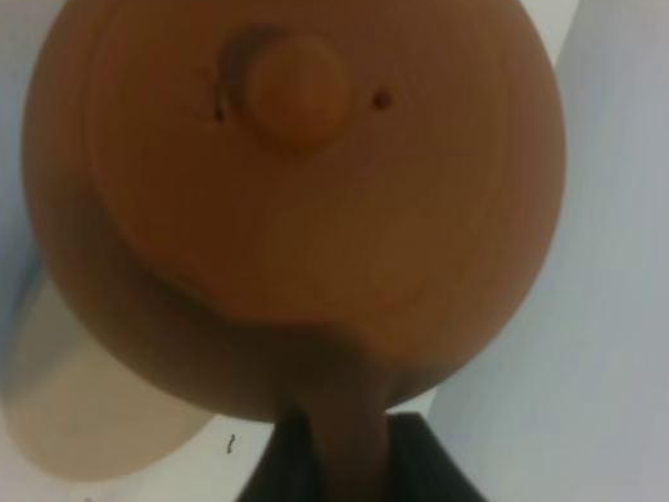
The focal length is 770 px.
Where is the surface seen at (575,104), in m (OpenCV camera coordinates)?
(0.142, -0.086, 0.464)

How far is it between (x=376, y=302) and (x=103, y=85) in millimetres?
58

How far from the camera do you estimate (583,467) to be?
0.481 meters

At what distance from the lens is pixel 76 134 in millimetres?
127

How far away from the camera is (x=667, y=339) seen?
45.4 cm

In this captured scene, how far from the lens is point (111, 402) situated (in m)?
0.234

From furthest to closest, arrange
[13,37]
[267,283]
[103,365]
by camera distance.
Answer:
1. [103,365]
2. [13,37]
3. [267,283]

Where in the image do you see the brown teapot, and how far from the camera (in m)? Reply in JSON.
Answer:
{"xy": [301, 172], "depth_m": 0.129}

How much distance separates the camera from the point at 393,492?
0.097 meters

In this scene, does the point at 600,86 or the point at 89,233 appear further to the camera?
the point at 600,86

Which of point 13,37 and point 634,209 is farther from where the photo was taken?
point 634,209

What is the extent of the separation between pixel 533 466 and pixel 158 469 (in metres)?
0.288

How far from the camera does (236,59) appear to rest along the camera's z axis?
131 mm

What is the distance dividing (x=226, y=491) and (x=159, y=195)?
0.795ft

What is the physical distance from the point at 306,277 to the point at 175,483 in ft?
0.680

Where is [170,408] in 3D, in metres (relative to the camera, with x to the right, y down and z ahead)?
(-0.055, 0.053, 0.259)

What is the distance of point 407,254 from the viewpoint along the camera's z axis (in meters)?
0.127

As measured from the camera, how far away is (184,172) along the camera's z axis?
0.417 ft
